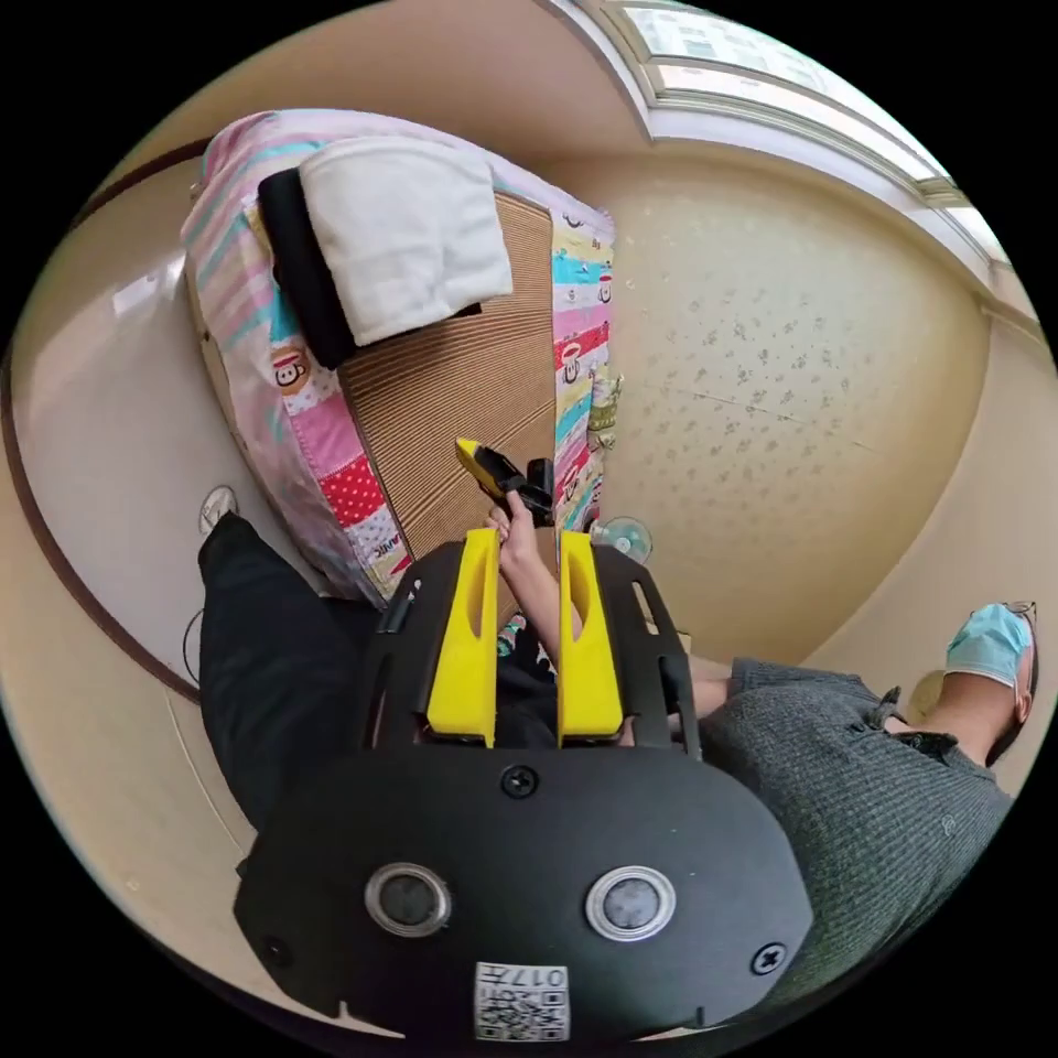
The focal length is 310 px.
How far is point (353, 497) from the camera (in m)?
0.595
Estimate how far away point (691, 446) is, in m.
1.887
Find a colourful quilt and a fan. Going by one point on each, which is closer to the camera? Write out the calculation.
Colourful quilt: pixel (295, 424), depth ≈ 43.4 cm
Fan: pixel (629, 538), depth ≈ 224.5 cm
Compare the depths: 43.4 < 224.5
Answer: colourful quilt
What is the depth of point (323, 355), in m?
0.369
